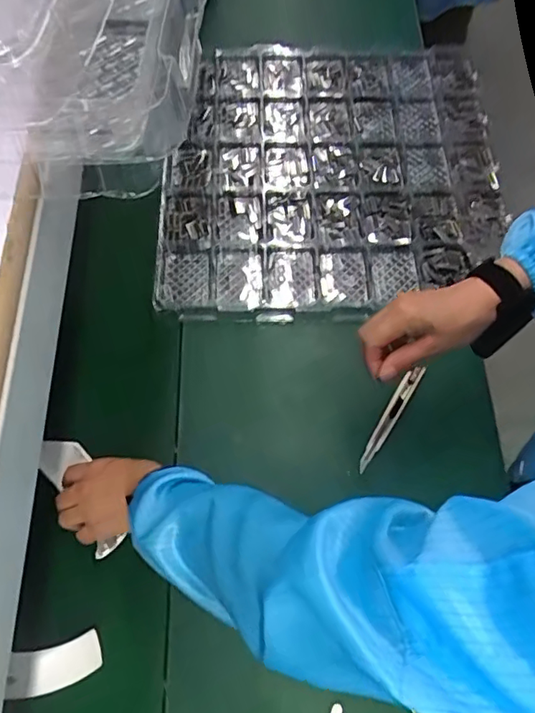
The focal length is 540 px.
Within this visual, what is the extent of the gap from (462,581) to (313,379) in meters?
0.416

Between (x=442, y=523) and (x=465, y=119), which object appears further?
(x=465, y=119)

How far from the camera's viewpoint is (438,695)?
0.234 m

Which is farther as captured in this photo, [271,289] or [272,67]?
[272,67]

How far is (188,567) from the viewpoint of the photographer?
1.419 ft

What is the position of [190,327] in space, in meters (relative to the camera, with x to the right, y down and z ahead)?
(-0.101, -0.038, 0.712)

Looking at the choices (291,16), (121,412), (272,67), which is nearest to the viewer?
(121,412)

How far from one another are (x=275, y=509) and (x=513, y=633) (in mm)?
196

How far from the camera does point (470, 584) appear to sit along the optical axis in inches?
9.15

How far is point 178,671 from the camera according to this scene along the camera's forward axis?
1.804 feet

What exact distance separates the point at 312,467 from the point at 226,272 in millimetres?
294

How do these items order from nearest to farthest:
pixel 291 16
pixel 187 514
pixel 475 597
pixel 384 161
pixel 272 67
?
pixel 475 597
pixel 187 514
pixel 384 161
pixel 272 67
pixel 291 16

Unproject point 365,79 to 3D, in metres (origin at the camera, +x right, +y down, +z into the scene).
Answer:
(0.161, -0.455, 0.889)

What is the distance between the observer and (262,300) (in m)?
0.728

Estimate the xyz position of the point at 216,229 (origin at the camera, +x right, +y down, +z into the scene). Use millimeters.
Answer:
(-72, -180, 773)

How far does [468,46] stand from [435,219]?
1.176 feet

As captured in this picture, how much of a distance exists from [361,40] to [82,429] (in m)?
0.952

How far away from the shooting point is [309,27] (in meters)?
1.068

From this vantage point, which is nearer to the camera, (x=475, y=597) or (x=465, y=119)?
(x=475, y=597)

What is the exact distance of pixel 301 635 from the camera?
0.310 metres

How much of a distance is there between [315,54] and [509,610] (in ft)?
3.030

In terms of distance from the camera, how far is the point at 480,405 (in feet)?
2.509

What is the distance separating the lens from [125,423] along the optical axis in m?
0.723
